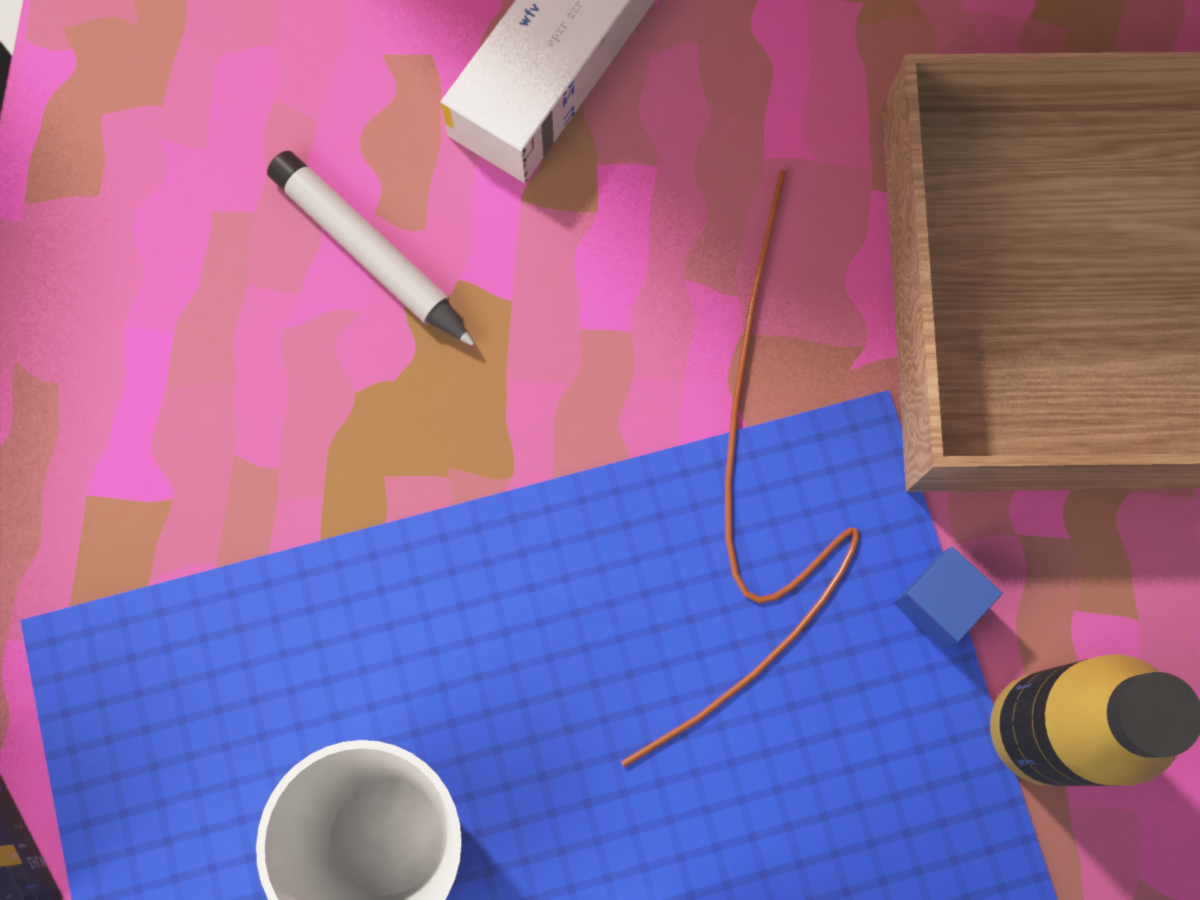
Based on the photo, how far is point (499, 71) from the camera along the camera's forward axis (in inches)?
26.65

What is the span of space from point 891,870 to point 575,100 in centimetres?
38.5

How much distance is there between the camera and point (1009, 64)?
66.2cm

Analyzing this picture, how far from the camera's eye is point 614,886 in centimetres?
62.9

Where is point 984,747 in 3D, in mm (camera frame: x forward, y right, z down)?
(644, 171, 132)

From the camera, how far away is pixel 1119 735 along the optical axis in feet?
1.711

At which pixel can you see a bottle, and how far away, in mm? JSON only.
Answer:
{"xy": [1094, 723], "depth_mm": 537}

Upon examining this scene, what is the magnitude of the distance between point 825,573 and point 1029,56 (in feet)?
0.833

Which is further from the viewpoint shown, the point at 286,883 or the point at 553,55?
the point at 553,55

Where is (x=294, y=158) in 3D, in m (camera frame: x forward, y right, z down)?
(0.691, -0.146, -0.139)

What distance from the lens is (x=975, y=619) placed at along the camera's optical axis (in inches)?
24.68

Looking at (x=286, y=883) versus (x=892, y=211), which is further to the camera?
(x=892, y=211)

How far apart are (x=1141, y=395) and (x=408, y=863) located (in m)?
0.397

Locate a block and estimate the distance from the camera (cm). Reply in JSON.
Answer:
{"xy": [948, 597], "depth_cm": 62.9}

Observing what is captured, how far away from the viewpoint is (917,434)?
64.6cm

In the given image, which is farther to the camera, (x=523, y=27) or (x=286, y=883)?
(x=523, y=27)

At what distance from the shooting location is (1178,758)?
0.645 metres

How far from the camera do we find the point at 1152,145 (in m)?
0.707

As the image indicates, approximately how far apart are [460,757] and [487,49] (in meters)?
0.327
